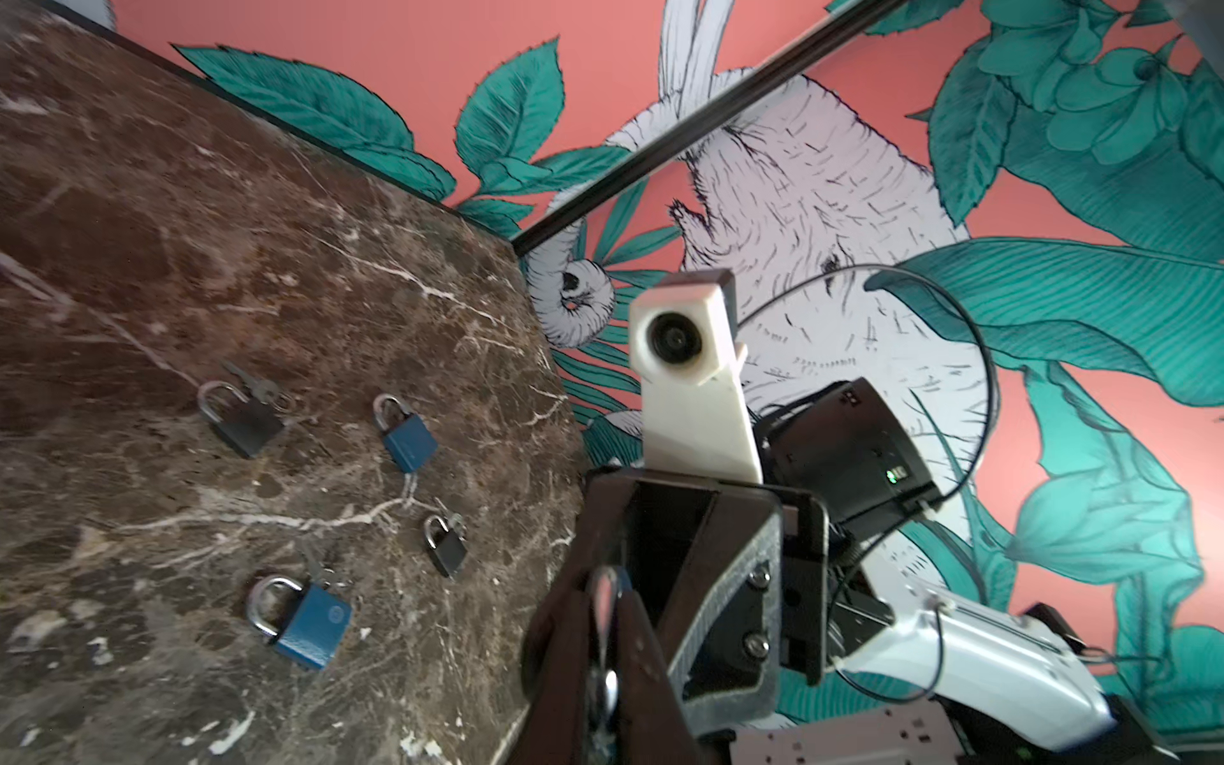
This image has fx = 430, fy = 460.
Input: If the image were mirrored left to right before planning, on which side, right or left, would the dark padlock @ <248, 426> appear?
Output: right
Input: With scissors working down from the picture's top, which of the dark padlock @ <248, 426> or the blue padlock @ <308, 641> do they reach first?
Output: the dark padlock
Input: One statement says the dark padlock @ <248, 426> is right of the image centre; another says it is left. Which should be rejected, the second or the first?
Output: the first
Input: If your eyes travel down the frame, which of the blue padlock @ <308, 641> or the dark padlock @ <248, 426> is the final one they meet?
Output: the blue padlock
